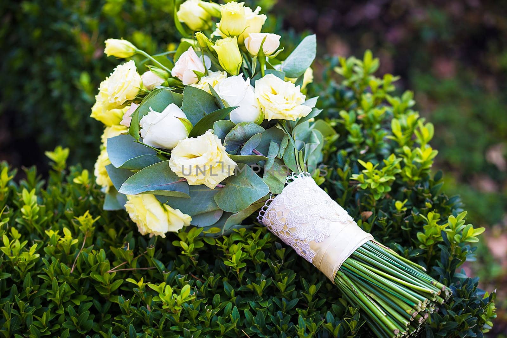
Could you figure out which of the white rose near (280, 98) and point (408, 184) is farther away?
point (408, 184)
From where this photo was taken, how far away is the white lace wrap? Use cm.
about 57.4cm
How far away does the cream rose near (202, 160) sit from the point where this was shot? Use cm.
about 52.4cm
Does the eucalyptus leaf near (156, 182) sit beyond the 31cm mark from the camera? (Y/N)
Y
What distance separates the flower bud near (163, 127) from the cream rose near (202, 160)? Use cm.
about 5.1cm
In this photo, does the flower bud near (163, 127) lie less than 20cm from the point the shot was taken from? (Y/N)
N
The yellow rose near (154, 215) is how far from the camera? Use cm.
about 57.2cm
Report the depth value at point (130, 81). Use cm.
about 57.8cm
